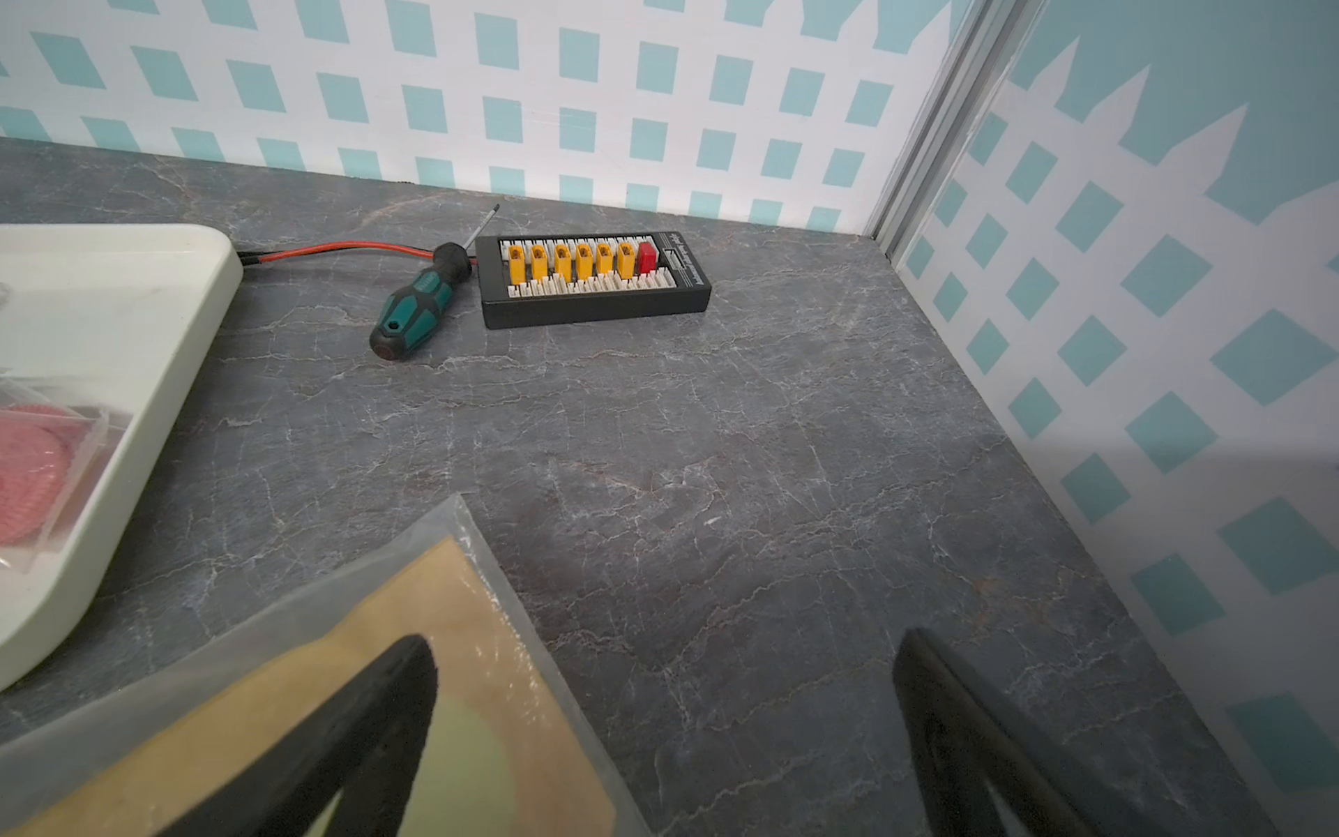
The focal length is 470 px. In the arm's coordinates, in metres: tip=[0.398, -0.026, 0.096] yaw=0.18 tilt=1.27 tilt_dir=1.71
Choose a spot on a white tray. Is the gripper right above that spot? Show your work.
White tray: at (118, 294)
Where the gripper would land: (624, 768)
Gap right in the image ≈ -0.280 m
Gap up in the image ≈ 0.179 m
Image right, in the arm's axes = (cos(yaw), sin(yaw)) = (cos(0.18), sin(0.18)) = (0.984, 0.179)
Image up, in the arm's axes = (-sin(yaw), cos(yaw)) = (-0.179, 0.984)
Move = gap right · image right + gap up · image up = -0.280 · (0.984, 0.179) + 0.179 · (-0.179, 0.984) = (-0.308, 0.126) m
Target = tip + move = (0.398, -0.026) + (-0.308, 0.126) = (0.090, 0.100) m
Length of the move = √((-0.308)² + 0.126²) = 0.333 m
Lined up (within 0.02 m)? 0.333 ≥ 0.02, so no
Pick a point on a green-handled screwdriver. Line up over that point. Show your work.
Green-handled screwdriver: at (411, 312)
Where the gripper would land: (624, 768)
Gap right in the image ≈ -0.125 m
Gap up in the image ≈ 0.173 m
Image right, in the arm's axes = (cos(yaw), sin(yaw)) = (cos(0.18), sin(0.18)) = (0.984, 0.179)
Image up, in the arm's axes = (-sin(yaw), cos(yaw)) = (-0.179, 0.984)
Move = gap right · image right + gap up · image up = -0.125 · (0.984, 0.179) + 0.173 · (-0.179, 0.984) = (-0.154, 0.148) m
Target = tip + move = (0.398, -0.026) + (-0.154, 0.148) = (0.244, 0.122) m
Length of the move = √((-0.154)² + 0.148²) = 0.214 m
Lined up to begin with (within 0.02 m)? 0.214 ≥ 0.02, so no
